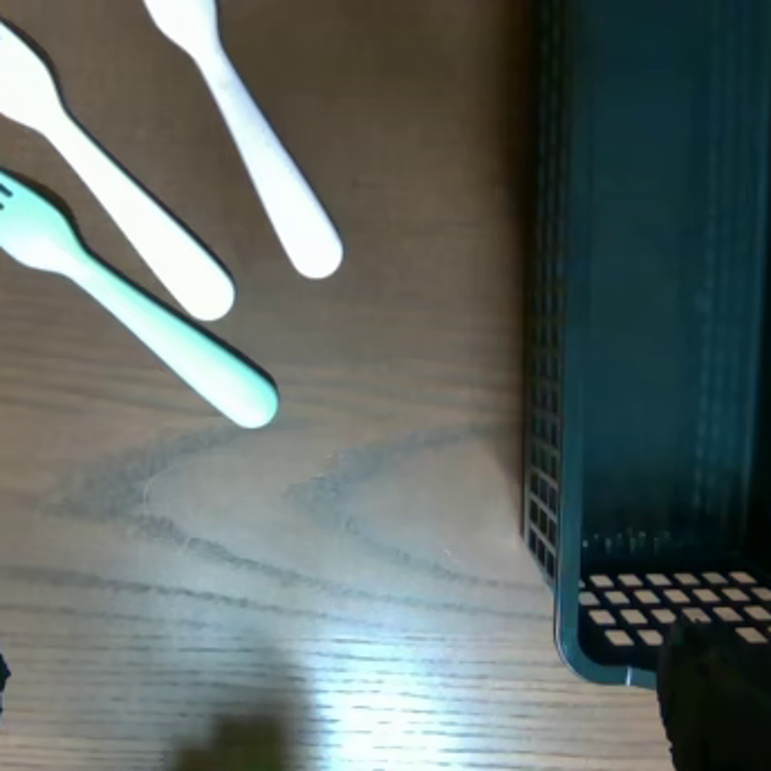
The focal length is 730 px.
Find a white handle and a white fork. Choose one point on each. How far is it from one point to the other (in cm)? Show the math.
White handle: pixel (189, 270), depth: about 30.2 cm
White fork: pixel (10, 75), depth: about 29.0 cm
Offset across the image: about 10.4 cm
Depth offset = 30.2 - 29.0 = 1.2 cm
Total distance = sqrt(offset across the image^2 + depth offset^2) = sqrt(10.4^2 + 1.2^2) = 10.5 cm
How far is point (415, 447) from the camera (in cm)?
31.6
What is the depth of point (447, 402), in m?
0.314
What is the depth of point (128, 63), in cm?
29.6
